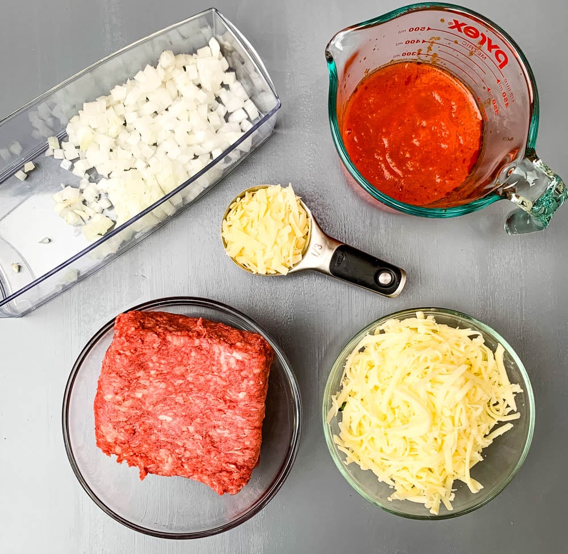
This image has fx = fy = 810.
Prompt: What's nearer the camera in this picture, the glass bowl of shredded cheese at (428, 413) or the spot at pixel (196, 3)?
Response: glass bowl of shredded cheese at (428, 413)

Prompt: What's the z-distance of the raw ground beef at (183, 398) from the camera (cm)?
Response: 56.8

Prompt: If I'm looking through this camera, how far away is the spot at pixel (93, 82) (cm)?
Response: 62.4

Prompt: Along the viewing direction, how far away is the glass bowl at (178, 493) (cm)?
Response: 62.4

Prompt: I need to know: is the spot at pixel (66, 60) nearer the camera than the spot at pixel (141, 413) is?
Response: no

